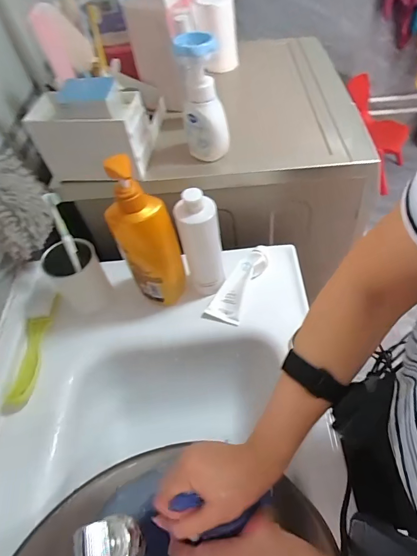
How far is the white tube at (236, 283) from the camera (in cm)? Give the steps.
Endpoints: (256, 248), (219, 322)
Real size ~ 14.5 cm
Apparent size = sqrt((256 - 219)**2 + (322 - 248)**2) = 83 px
Focal length ~ 350 px
Distance = focal length * real size / apparent size = 350 * 14.5 / 83 = 61.1 cm
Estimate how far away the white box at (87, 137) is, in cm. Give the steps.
Endpoints: (23, 119), (163, 119)
Real size ~ 23.7 cm
Apparent size = 163 - 23 = 140 px
Distance = focal length * real size / apparent size = 350 * 23.7 / 140 = 59.2 cm
